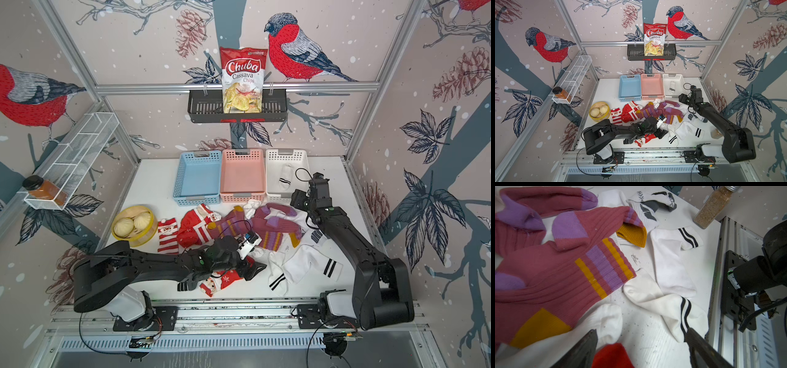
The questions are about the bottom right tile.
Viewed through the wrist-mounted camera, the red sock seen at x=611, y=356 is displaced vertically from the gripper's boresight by 5cm down.
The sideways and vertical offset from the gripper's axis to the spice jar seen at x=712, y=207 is 21cm to the right and 12cm up.
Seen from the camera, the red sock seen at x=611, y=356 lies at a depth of 13cm.
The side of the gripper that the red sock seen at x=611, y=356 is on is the left.
